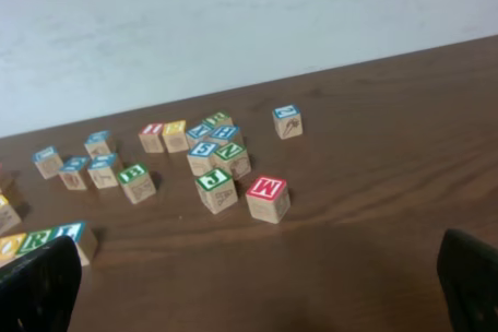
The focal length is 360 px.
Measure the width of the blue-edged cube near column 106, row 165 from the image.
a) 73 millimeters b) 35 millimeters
b) 35 millimeters
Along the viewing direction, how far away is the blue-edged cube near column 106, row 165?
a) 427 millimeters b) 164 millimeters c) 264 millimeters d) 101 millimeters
a) 427 millimeters
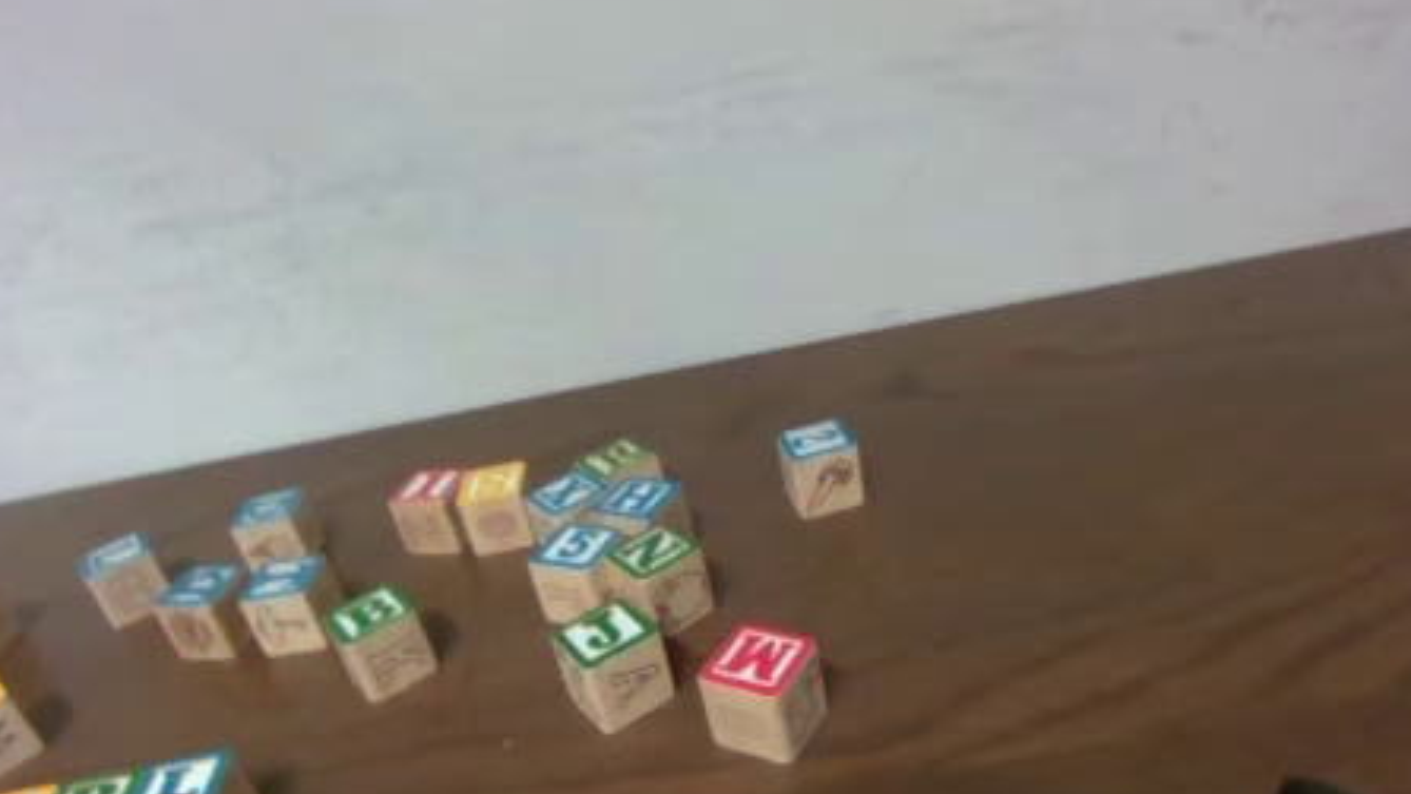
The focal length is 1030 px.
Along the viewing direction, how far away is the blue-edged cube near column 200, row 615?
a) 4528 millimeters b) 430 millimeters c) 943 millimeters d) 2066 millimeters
b) 430 millimeters
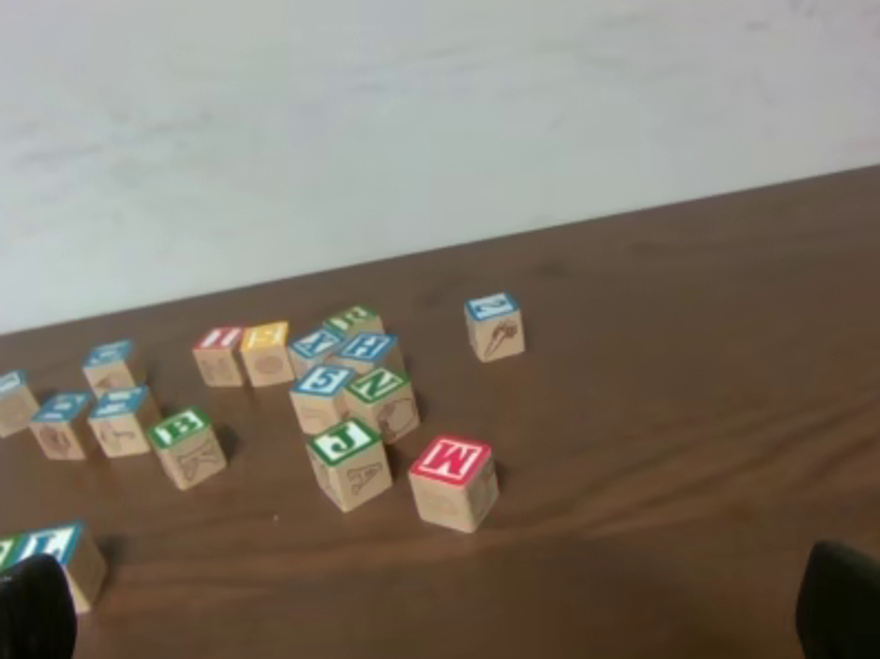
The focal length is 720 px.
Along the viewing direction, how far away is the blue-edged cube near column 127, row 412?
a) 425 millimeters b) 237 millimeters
a) 425 millimeters
